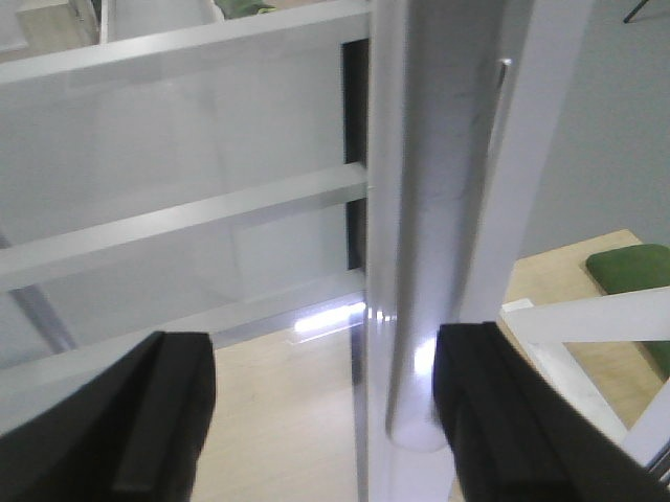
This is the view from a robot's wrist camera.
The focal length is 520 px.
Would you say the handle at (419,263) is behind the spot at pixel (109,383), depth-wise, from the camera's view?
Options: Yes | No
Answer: Yes
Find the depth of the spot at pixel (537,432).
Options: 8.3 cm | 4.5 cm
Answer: 8.3 cm
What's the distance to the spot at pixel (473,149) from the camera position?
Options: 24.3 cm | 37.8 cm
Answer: 24.3 cm
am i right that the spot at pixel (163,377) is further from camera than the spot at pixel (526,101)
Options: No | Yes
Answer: No
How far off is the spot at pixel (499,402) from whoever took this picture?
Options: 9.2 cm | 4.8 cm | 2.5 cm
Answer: 9.2 cm
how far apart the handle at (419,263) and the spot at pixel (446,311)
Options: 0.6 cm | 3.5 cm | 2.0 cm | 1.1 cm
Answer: 3.5 cm
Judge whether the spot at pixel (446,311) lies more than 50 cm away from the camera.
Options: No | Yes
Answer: No
